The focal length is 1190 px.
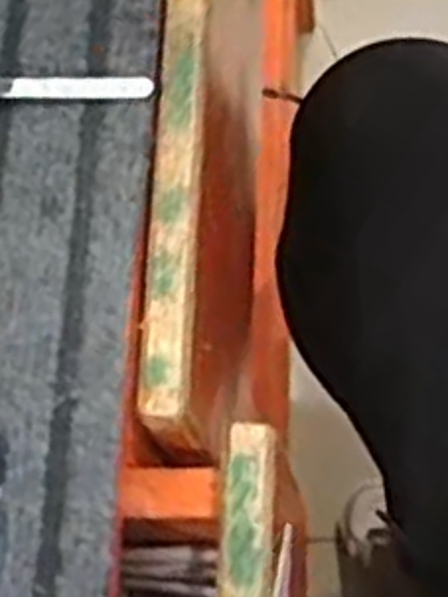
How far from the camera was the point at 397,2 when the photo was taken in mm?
1343

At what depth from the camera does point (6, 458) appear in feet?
1.385

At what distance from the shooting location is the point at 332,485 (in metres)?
1.168

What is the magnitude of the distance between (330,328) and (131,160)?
0.311 metres

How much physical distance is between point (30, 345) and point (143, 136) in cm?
9.1

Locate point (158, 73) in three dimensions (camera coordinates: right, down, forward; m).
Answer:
(-0.026, -0.089, 0.466)

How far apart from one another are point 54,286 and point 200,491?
9.1cm

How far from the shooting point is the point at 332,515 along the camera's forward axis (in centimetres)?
116.9

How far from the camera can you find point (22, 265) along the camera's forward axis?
445 millimetres

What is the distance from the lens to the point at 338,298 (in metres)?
0.737

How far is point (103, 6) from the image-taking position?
1.558ft

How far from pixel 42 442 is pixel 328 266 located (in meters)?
0.348

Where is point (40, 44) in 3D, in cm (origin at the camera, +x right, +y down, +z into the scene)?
(-7.3, -10.2, 47.3)

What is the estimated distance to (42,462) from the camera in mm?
422

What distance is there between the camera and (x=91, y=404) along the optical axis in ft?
1.396

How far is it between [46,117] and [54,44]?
0.105 feet

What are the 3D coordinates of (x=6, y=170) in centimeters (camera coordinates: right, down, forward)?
(-8.3, -4.9, 45.8)
